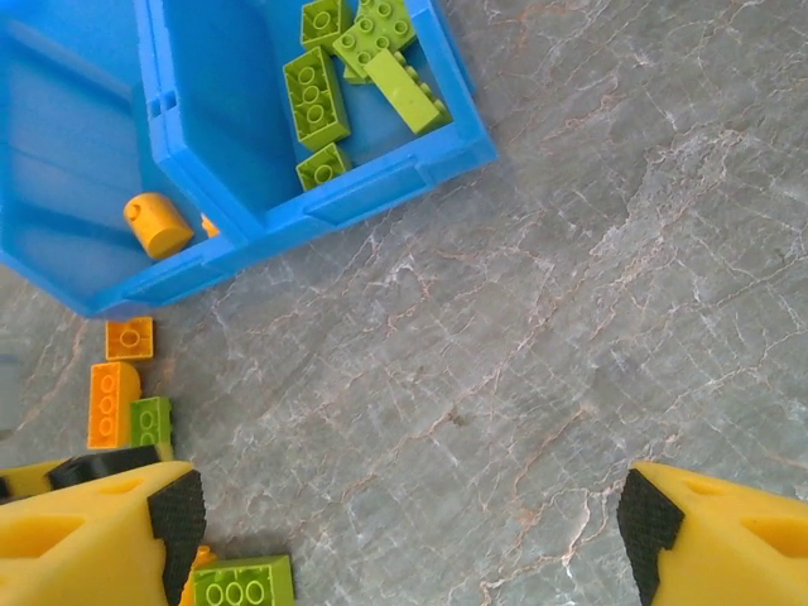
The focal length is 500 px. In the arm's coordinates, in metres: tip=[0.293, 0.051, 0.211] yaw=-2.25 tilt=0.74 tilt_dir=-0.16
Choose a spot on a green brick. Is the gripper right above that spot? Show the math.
Green brick: pixel (240, 583)
Where the gripper would land: (556, 418)
Offset right in the image ≈ -0.193 m
Offset up in the image ≈ -0.106 m
Image right, in the arm's axes = (cos(yaw), sin(yaw)) = (cos(-2.25), sin(-2.25)) = (-0.628, -0.778)
Image up, in the arm's axes = (-sin(yaw), cos(yaw)) = (0.778, -0.628)
Move = offset right × image right + offset up × image up = -0.193 × (-0.628, -0.778) + (-0.106) × (0.778, -0.628) = (0.039, 0.217) m
New position = tip + move = (0.293, 0.051) + (0.039, 0.217) = (0.332, 0.268) m
Distance to move = √(0.039² + 0.217²) = 0.220 m
Lined up (within 0.02 m)? 0.220 ≥ 0.02, so no
